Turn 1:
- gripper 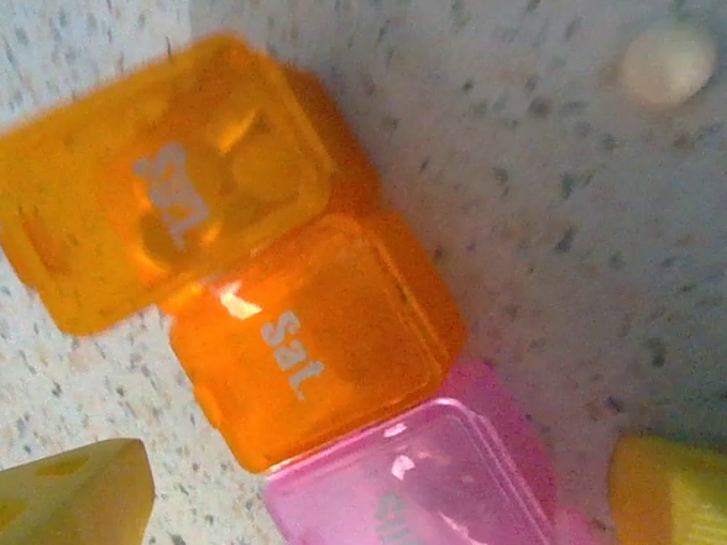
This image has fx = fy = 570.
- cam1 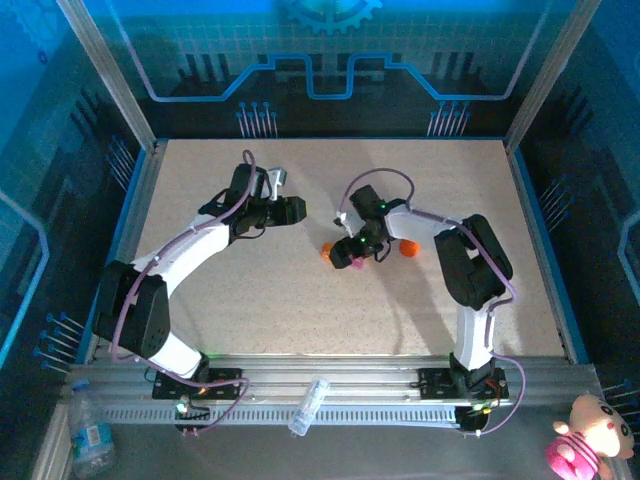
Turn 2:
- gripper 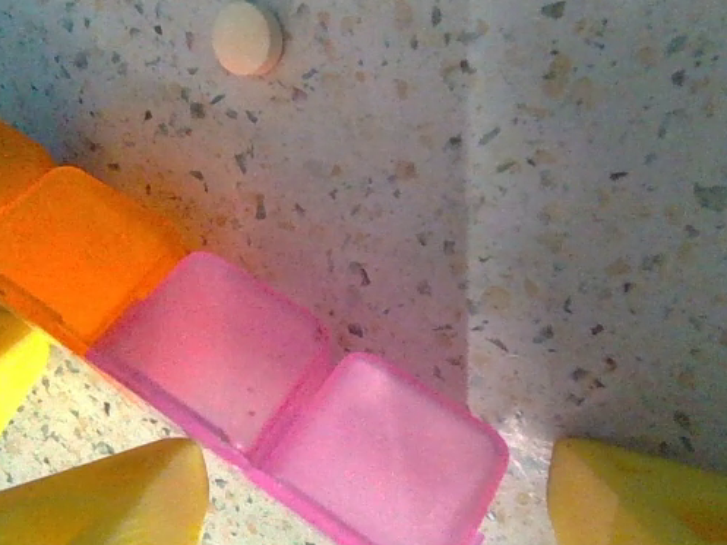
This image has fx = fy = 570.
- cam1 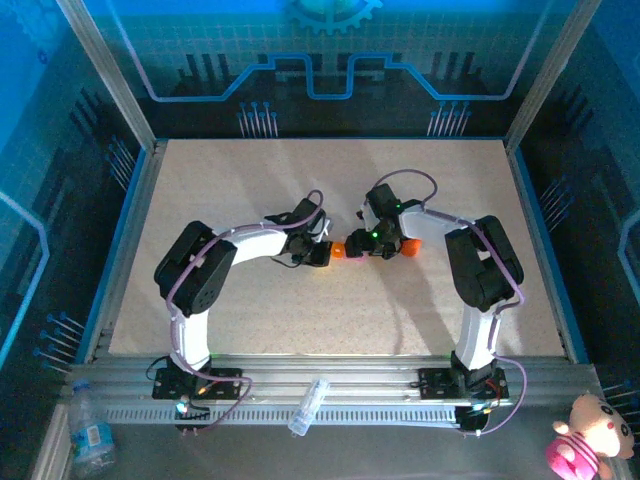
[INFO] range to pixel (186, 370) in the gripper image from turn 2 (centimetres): 8.0
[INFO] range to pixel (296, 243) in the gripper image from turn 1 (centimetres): 8.1
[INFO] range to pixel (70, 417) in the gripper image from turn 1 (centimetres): 13.8
